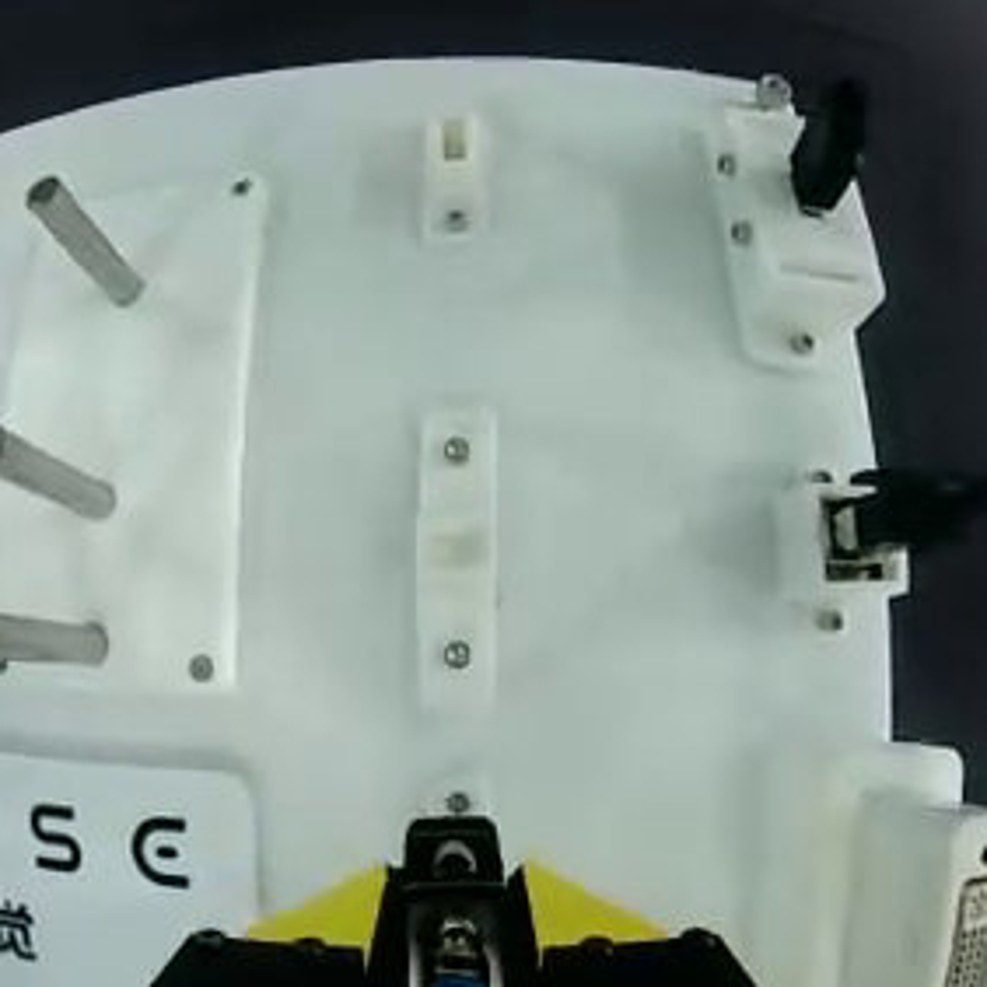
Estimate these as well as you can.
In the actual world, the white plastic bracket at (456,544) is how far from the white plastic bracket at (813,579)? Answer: 0.070 metres
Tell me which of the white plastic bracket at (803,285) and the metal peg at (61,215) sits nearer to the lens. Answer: The metal peg
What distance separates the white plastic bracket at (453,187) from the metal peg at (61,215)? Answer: 0.083 metres
